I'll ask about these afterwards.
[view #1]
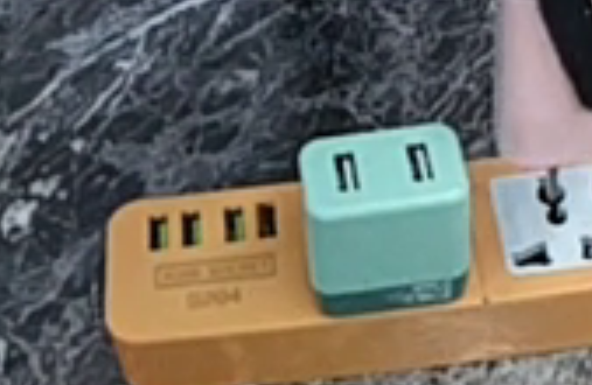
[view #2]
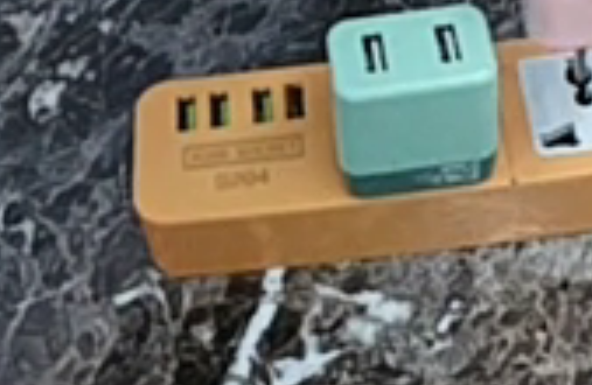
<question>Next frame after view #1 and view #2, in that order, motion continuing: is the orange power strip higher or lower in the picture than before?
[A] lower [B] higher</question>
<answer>[B] higher</answer>
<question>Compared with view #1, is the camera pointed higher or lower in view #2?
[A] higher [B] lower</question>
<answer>[B] lower</answer>
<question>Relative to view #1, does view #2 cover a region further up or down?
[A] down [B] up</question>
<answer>[A] down</answer>
